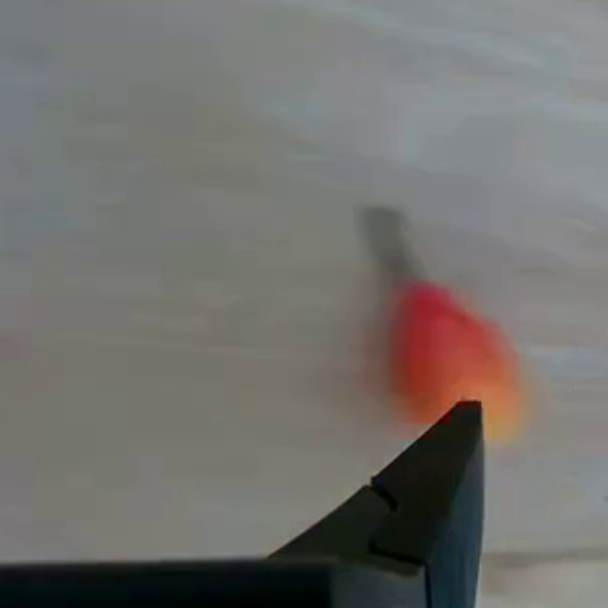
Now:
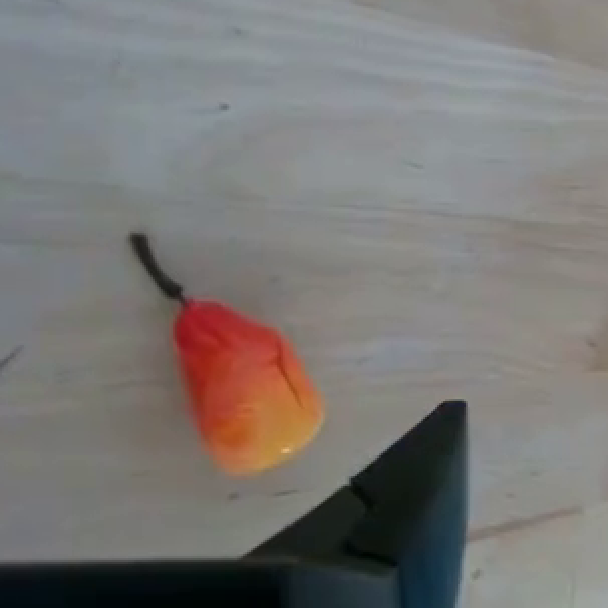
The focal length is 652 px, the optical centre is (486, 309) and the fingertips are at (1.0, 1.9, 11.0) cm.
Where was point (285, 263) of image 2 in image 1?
[505, 259]
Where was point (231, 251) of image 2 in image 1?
[463, 240]
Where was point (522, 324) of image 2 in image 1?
out of view
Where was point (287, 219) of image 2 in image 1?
[516, 218]
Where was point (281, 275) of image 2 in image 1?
[497, 269]
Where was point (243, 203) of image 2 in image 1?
[483, 196]
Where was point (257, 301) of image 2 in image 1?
[473, 291]
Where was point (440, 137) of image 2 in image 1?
out of view
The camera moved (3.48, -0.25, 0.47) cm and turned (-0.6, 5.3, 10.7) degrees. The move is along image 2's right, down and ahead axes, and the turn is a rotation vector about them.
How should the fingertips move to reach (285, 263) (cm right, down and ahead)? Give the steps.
Match in image 1: (505, 259)
Lens distortion: small
Without the rotation = (505, 259) rotated by (0.6, -5.3, -10.7) degrees = (435, 255)
Parallax in x = 435 - 285 = 150 px
Pixels from centre = 435 - 486 = -51 px
Depth = (focal length * move right - pixels from centre * move ahead) / parallax = (652 * 3.48 - (-51) * 0.47) / 150 = (2268.96 - (-23.97)) / 150 = 2292.93 / 150 = 15.3 cm
Right of the camera = (x - centre x) * depth / focal length = (285 - 486) * 15.3 / 652 = -4.7 cm
Down from the camera = (y - centre y) * depth / focal length = (263 - 309) * 15.3 / 652 = -1.1 cm
From the fingertips = (right, down, depth) - fingertips = (-4.7, -1.1, 15.3) - (1.0, 1.9, 11.0) = (-5.7, -3.0, 4.3) cm
Between the fingers? no
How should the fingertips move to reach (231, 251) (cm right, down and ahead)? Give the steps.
Match in image 1: (463, 240)
Lens distortion: small
Without the rotation = (463, 240) rotated by (0.6, -5.3, -10.7) degrees = (389, 244)
Parallax in x = 389 - 231 = 158 px
Pixels from centre = 389 - 486 = -97 px
Depth = (focal length * move right - pixels from centre * move ahead) / parallax = (652 * 3.48 - (-97) * 0.47) / 158 = (2268.96 - (-45.59)) / 158 = 2314.55 / 158 = 14.6 cm
Right of the camera = (x - centre x) * depth / focal length = (231 - 486) * 14.6 / 652 = -5.7 cm
Down from the camera = (y - centre y) * depth / focal length = (251 - 309) * 14.6 / 652 = -1.3 cm
From the fingertips = (right, down, depth) - fingertips = (-5.7, -1.3, 14.6) - (1.0, 1.9, 11.0) = (-6.7, -3.2, 3.6) cm
Between the fingers? no
